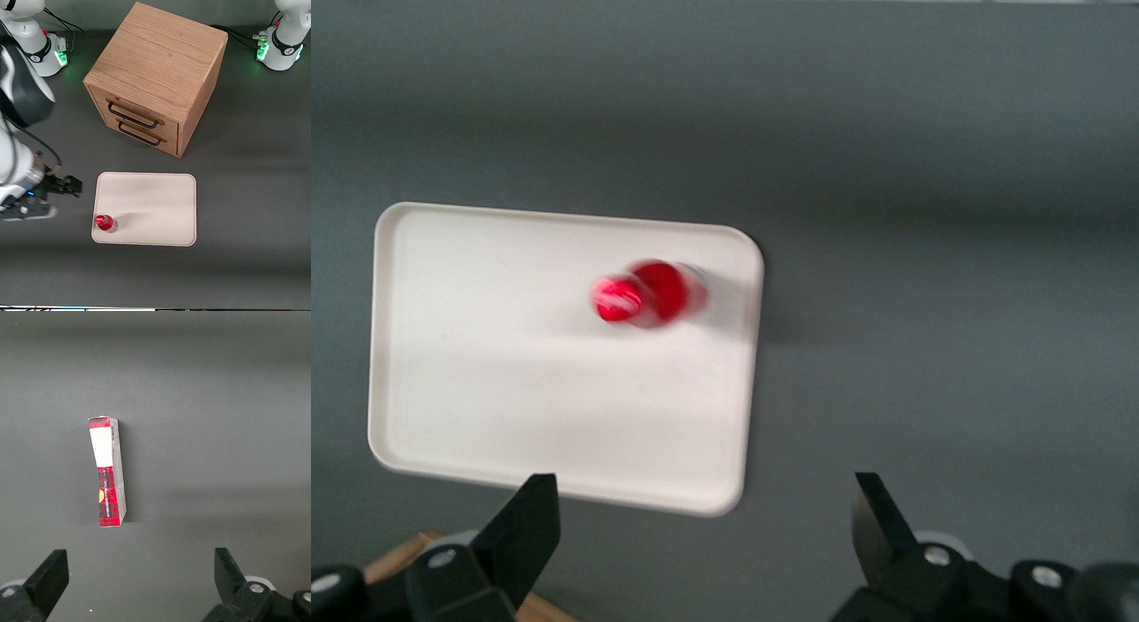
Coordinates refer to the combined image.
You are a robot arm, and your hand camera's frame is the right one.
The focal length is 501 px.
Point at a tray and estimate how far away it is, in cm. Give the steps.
Position in the image: (505, 376)
Edges: (371, 339), (754, 375)
Size in pixels = √((754 − 371)² + (375 − 339)²) = 385 px
Physical size ≈ 38.7 cm
Distance from the camera = focal length × physical size ÷ size in pixels = 501 × 38.7 ÷ 385 = 50.4 cm
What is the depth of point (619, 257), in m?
0.474
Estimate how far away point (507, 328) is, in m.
0.487
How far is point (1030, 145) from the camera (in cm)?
44.2
